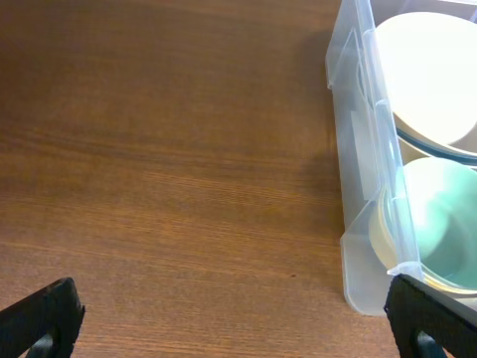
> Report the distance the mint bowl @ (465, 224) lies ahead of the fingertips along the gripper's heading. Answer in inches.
7.5 in
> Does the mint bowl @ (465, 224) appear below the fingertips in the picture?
no
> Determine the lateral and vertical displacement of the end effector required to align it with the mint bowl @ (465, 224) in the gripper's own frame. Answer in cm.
22.4 cm right and 10.4 cm down
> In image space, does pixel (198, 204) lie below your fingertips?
no
